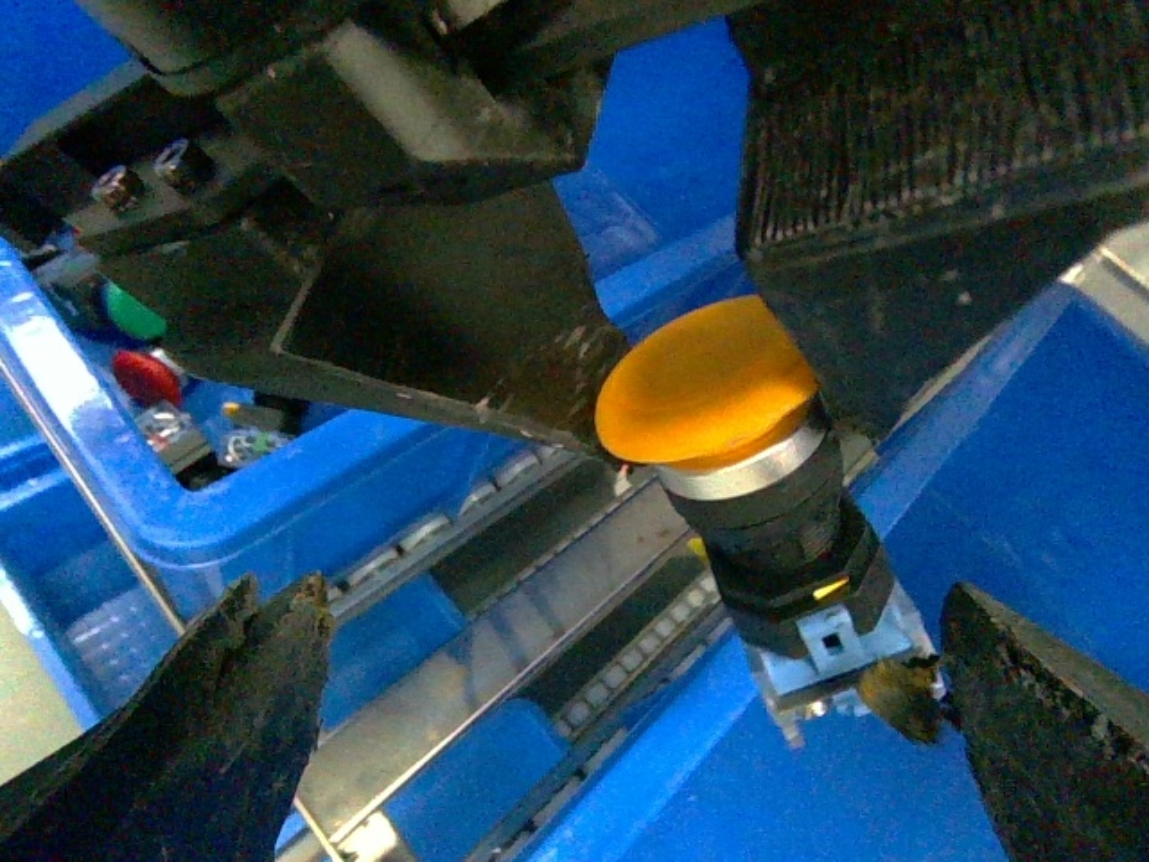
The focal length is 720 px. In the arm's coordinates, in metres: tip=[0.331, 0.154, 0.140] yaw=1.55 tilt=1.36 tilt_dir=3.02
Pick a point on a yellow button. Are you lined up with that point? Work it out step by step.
Yellow button: pixel (720, 385)
Where the gripper would land if lowered straight down: (631, 600)
Error right in the picture ≈ 0.009 m
Error up in the picture ≈ 0.033 m
Picture right, in the arm's axes = (cos(yaw), sin(yaw)) = (cos(1.55), sin(1.55)) = (0.021, 1.000)
Picture up, in the arm's axes = (-sin(yaw), cos(yaw)) = (-1.000, 0.021)
Move = error right × picture right + error up × picture up = 0.009 × (0.021, 1.000) + 0.033 × (-1.000, 0.021) = (-0.033, 0.010) m
Target = tip + move = (0.331, 0.154) + (-0.033, 0.010) = (0.298, 0.164) m
Distance to move = √((-0.033)² + 0.010²) = 0.034 m
Lined up (within 0.02 m)? 0.034 ≥ 0.02, so no
